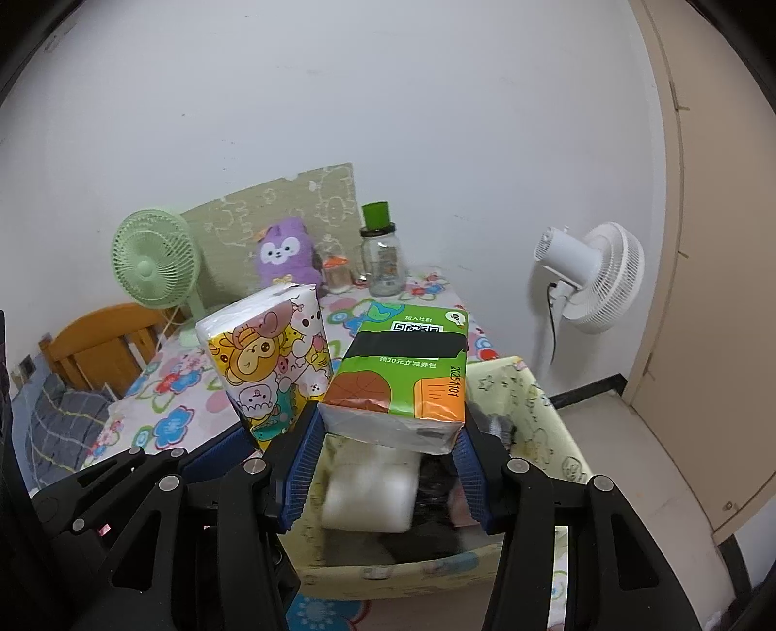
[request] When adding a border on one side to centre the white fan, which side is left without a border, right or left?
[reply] Left
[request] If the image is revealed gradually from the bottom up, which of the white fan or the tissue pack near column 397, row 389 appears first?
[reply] The tissue pack
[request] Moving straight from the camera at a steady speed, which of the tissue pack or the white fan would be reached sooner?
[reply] The tissue pack
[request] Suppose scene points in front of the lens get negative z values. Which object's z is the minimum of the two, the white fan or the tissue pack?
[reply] The white fan
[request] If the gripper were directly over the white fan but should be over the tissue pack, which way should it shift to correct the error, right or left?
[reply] Left
